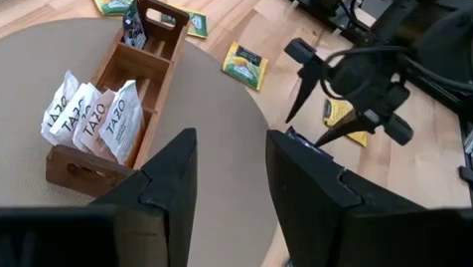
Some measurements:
Q: What's the depth of the wooden tray located at (x=79, y=171) in this frame? Answer in cm.
A: 27.4
Q: Left or right: which way must the jaws travel to line up with the wooden tray located at (x=79, y=171)?
A: left
Q: Which vertical way does the arm shift, in its camera's picture, to aim straight at the wooden tray located at (x=79, y=171)?
A: down
